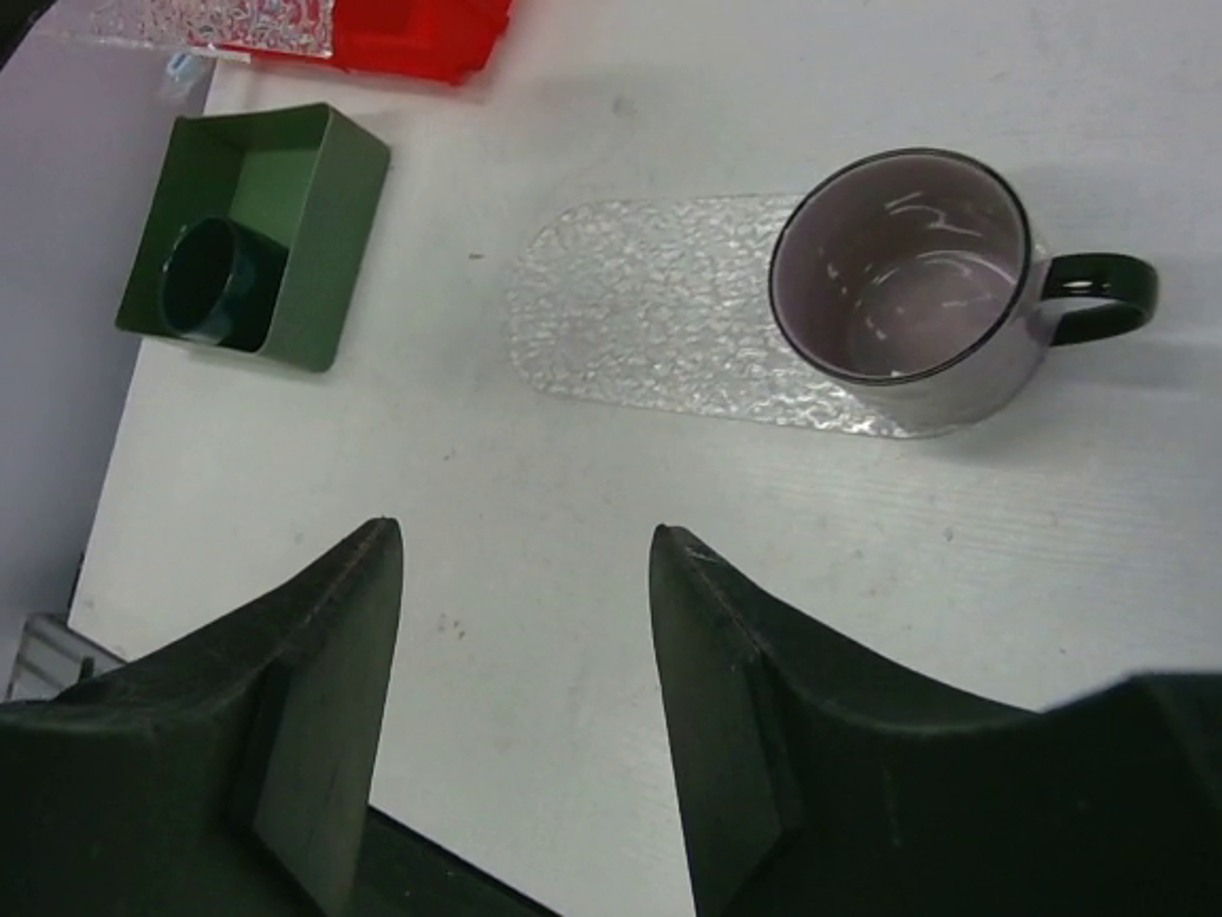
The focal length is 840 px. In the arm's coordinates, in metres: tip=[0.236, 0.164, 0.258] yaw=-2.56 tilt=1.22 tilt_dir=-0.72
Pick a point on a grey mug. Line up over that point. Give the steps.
Grey mug: pixel (904, 279)
Spot straight below the gripper: (890, 607)
Error right in the image ≈ 0.024 m
Error up in the image ≈ 0.139 m
Image right, in the arm's axes = (cos(yaw), sin(yaw)) = (cos(-2.56), sin(-2.56)) = (-0.836, -0.549)
Image up, in the arm's axes = (-sin(yaw), cos(yaw)) = (0.549, -0.836)
Move = error right × image right + error up × image up = 0.024 × (-0.836, -0.549) + 0.139 × (0.549, -0.836) = (0.056, -0.129) m
Goal = tip + move = (0.236, 0.164) + (0.056, -0.129) = (0.292, 0.035) m
Length of the move = √(0.056² + (-0.129)²) = 0.141 m
Lined up before moving (within 0.02 m)? 0.141 ≥ 0.02, so no
